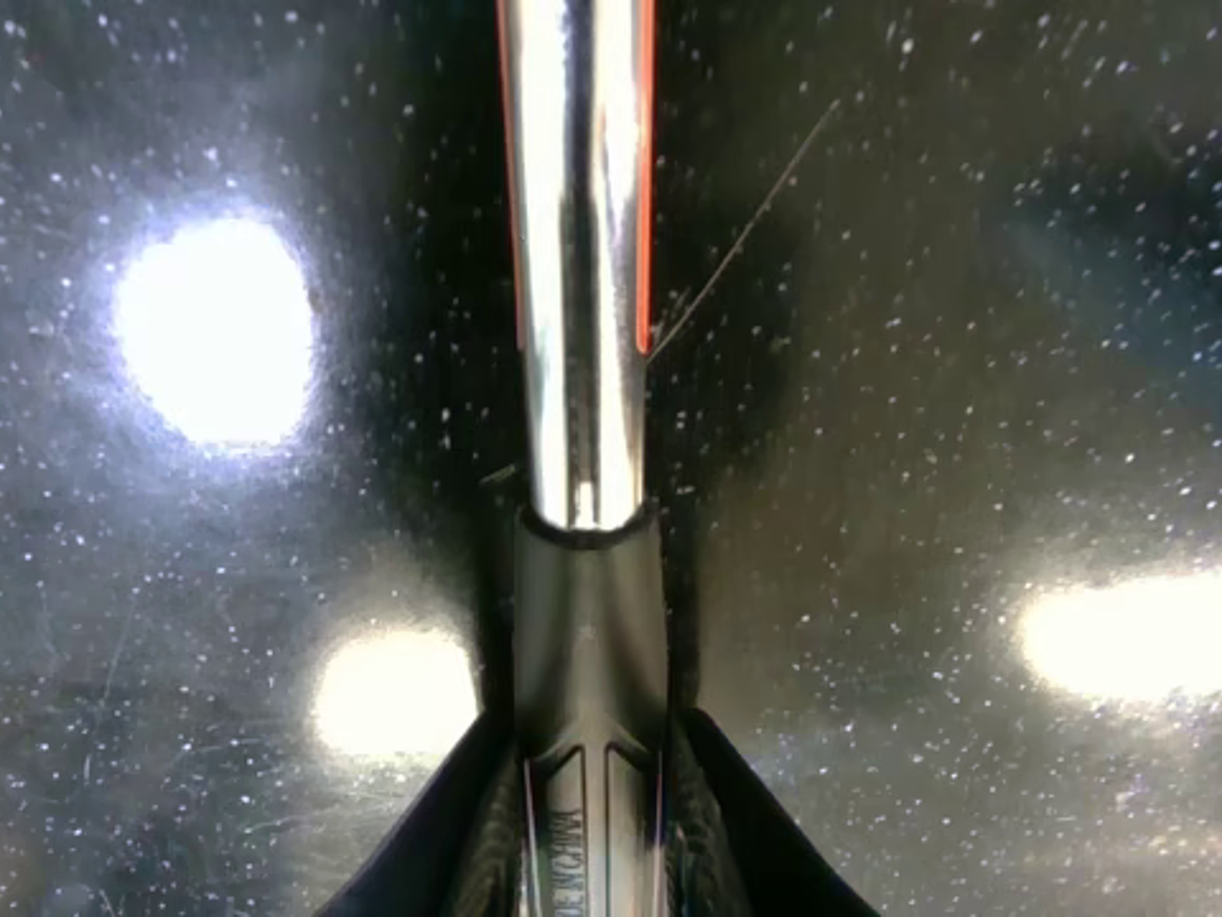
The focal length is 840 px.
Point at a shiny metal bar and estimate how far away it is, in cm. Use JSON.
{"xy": [576, 42], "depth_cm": 5.7}
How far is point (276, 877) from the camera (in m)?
0.107
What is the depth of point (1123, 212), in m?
0.069
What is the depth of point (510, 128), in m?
0.061
